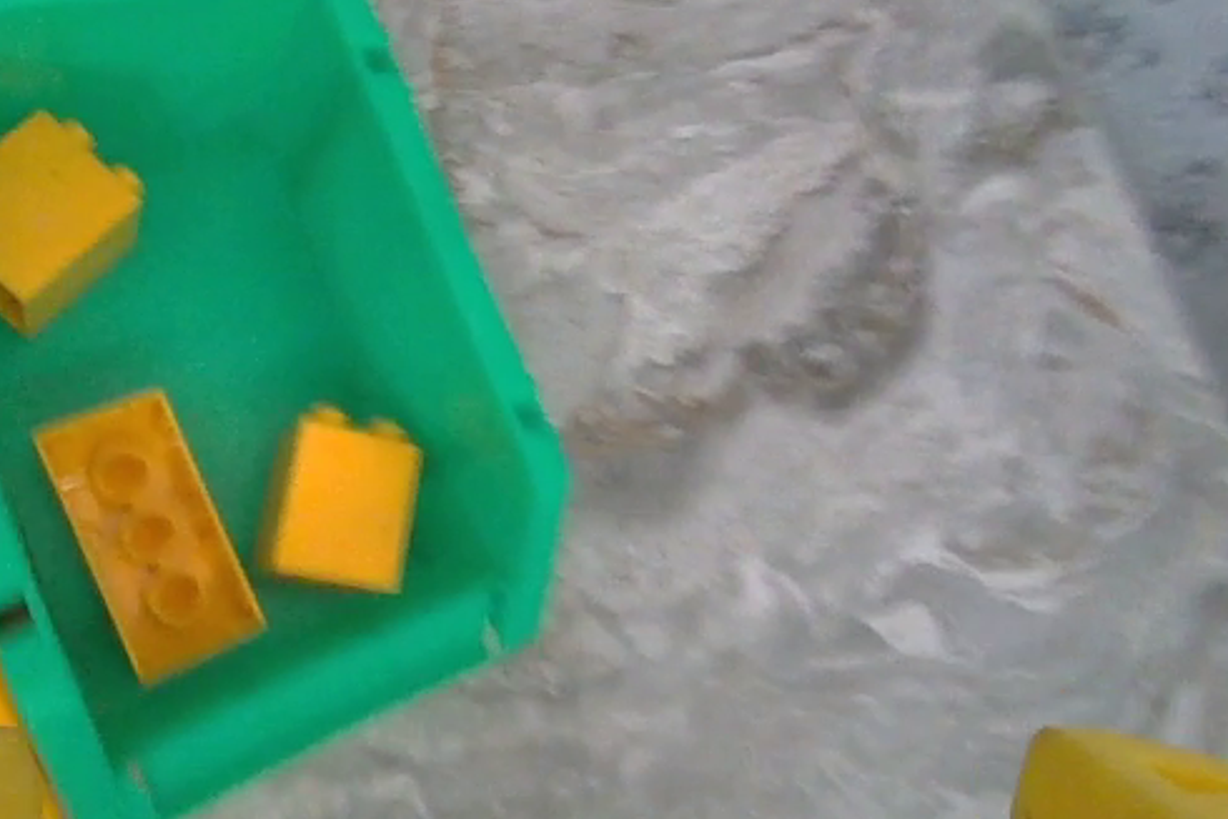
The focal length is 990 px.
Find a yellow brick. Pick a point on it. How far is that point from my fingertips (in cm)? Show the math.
Where the fingertips would meet: at (524, 784), depth ≈ 9.3 cm
Yellow brick: at (129, 482), depth ≈ 23.8 cm
Forward = object depth − fingertip depth = 23.8 − 9.3 = 14.5 cm
Right of the fingertips ≈ -9.4 cm
Down from the fingertips ≈ -1.9 cm
Total distance = √(forward² + right² + down²) = √(14.5² + (-9.4)² + (-1.9)²) = 17.4 cm
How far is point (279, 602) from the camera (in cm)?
26.1
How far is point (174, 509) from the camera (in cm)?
24.1
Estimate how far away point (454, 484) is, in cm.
25.8
